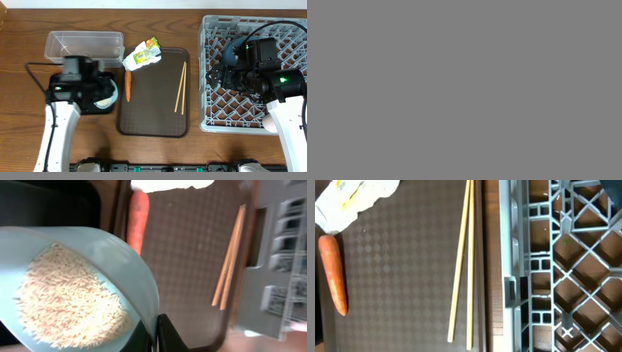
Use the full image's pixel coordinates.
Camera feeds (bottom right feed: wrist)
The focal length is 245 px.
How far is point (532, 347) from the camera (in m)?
0.312
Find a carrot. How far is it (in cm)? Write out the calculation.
Position in the image: (332, 283)
Endpoints: (326, 235), (343, 315)
Size in the image = sqrt((343 - 326)^2 + (315 - 235)^2) = 82 px
Actual size: about 13.7 cm
Distance = focal length * actual size / size in the image = 245 * 13.7 / 82 = 40.9 cm
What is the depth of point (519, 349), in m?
0.262
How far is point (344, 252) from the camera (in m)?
0.414
